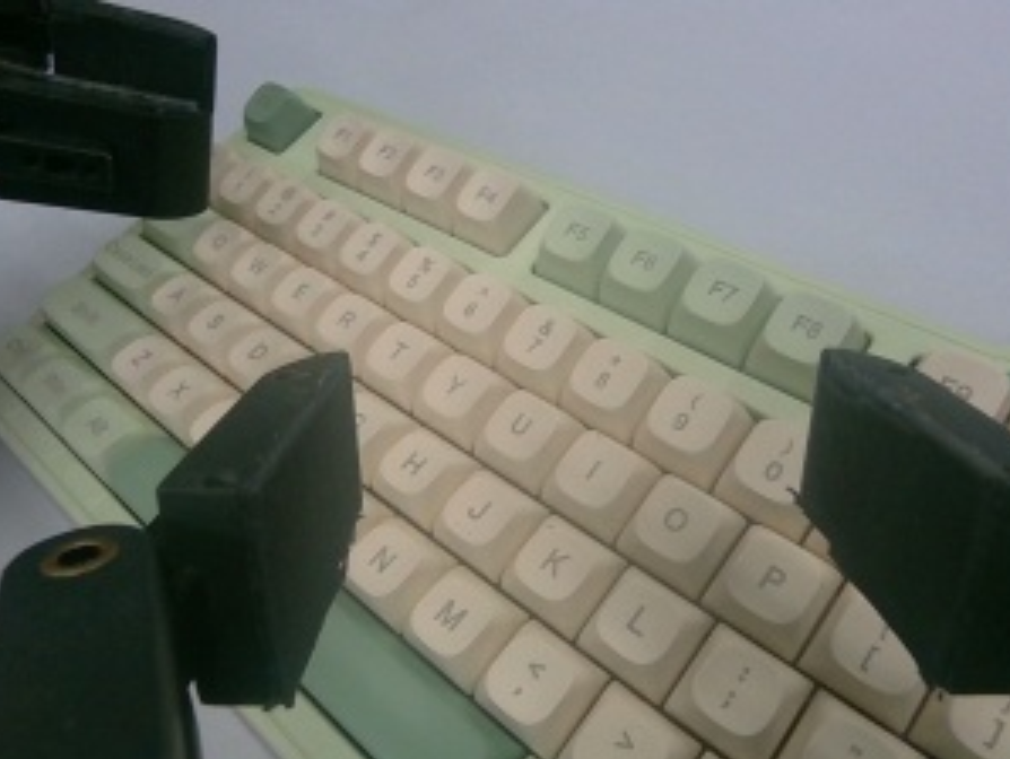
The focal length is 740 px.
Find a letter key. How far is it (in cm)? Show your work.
Position in the image: (560, 560)
Edges: (523, 545), (599, 602)
Span in pixels = sqrt((599 - 523)^2 + (602 - 545)^2) = 95 px
Real span ≈ 1.7 cm
Depth = focal length * real span / span in pixels = 740 * 1.7 / 95 = 13.2 cm
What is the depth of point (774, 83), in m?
0.245
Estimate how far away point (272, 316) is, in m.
0.191
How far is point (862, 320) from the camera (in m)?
0.152
